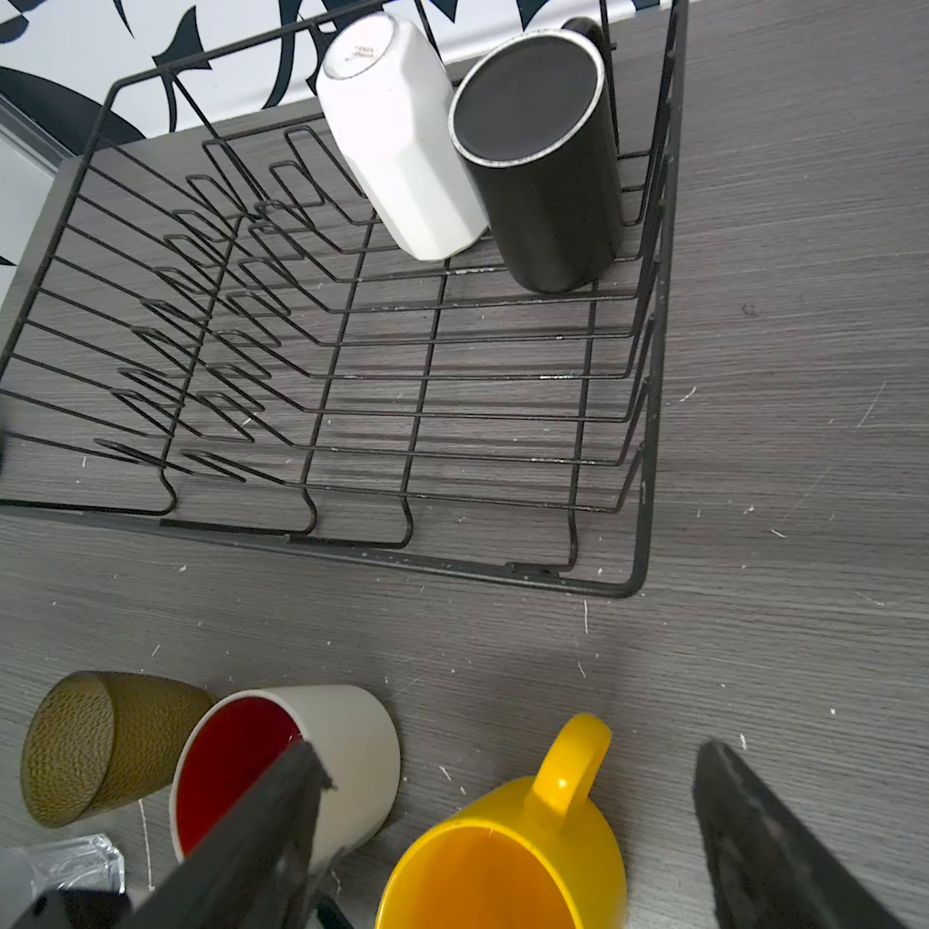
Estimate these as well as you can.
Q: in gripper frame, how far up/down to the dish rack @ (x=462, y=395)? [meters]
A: The up/down offset of the dish rack @ (x=462, y=395) from the tool axis, in the end effector's frame, is 0.032 meters down.
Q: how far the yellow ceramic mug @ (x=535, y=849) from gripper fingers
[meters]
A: Around 0.112 meters to the yellow ceramic mug @ (x=535, y=849).
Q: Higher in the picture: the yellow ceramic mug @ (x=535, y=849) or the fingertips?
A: The fingertips are higher in the picture.
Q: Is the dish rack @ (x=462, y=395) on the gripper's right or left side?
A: Hmm, left.
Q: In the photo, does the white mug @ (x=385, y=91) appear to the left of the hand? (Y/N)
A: Y
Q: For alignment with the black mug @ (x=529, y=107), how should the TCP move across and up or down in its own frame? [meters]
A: Aligning the claw with the black mug @ (x=529, y=107) in the end effector's frame takes 0.014 meters to the right and 0.121 meters up.
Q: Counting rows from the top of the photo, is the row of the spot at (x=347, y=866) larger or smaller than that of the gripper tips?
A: The row number is larger for the spot at (x=347, y=866).
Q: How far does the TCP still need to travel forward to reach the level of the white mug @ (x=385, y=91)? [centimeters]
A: Approx. 27.8 centimeters.
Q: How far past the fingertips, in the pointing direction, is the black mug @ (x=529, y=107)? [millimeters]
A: Approx. 241 millimeters.
